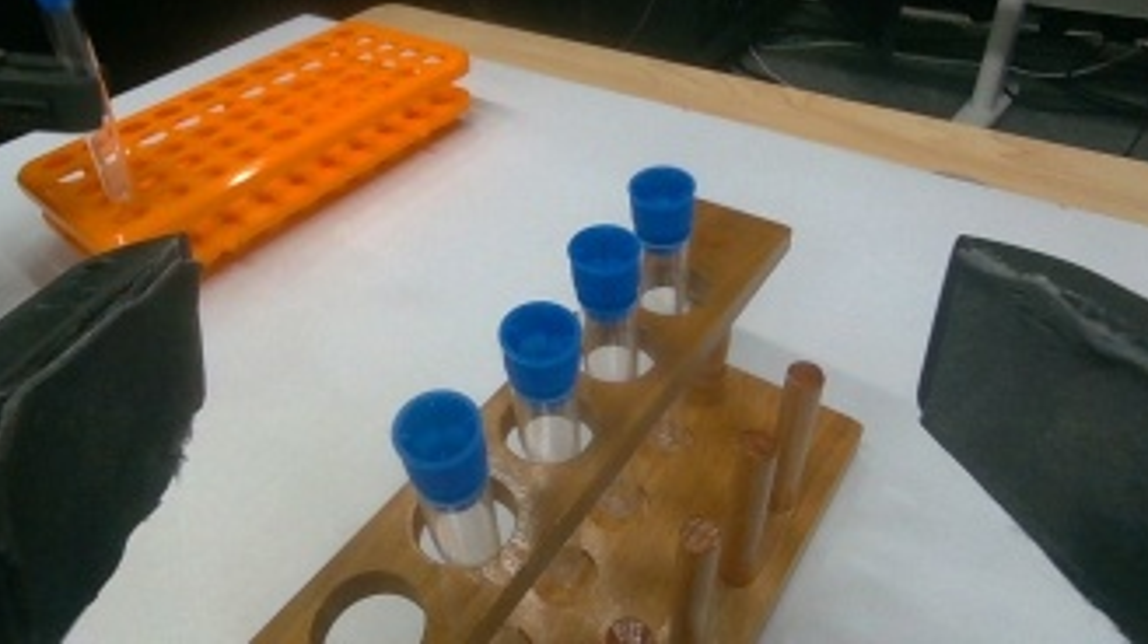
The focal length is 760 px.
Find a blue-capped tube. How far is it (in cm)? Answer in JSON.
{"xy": [439, 442], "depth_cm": 13.8}
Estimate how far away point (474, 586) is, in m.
0.15
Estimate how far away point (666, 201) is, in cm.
19.3
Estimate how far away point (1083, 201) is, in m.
0.39
